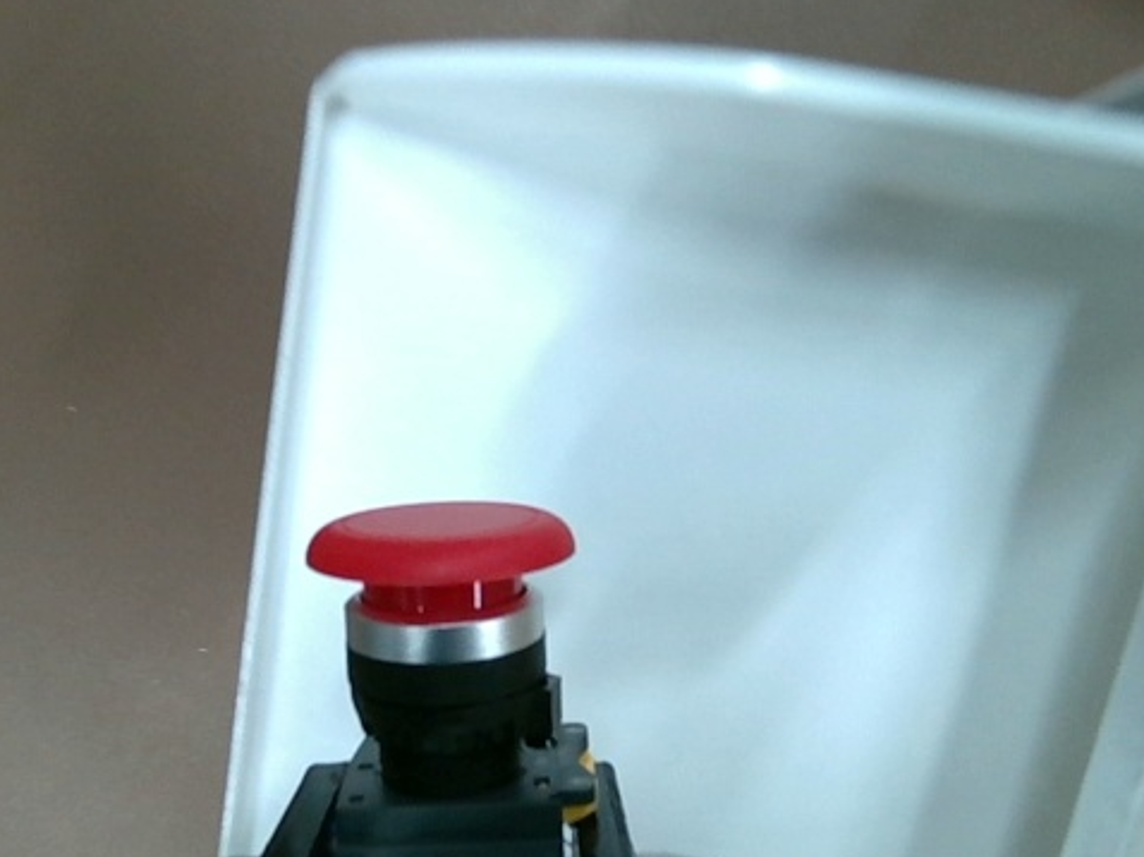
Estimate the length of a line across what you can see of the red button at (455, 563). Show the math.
Physical span ≈ 3.6 cm
Edges: (309, 563), (554, 563)
Span in the image = 554 - 309 = 245 px
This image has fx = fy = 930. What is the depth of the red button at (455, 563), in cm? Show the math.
Distance = focal length · physical span / span in the image = 930 · 3.6 / 245 = 13.7 cm
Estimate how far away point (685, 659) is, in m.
0.248
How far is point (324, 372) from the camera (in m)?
0.210
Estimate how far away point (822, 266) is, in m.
0.219
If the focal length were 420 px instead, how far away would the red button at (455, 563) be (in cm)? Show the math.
Distance = focal length · physical span / span in the image = 420 · 3.6 / 245 = 6.2 cm
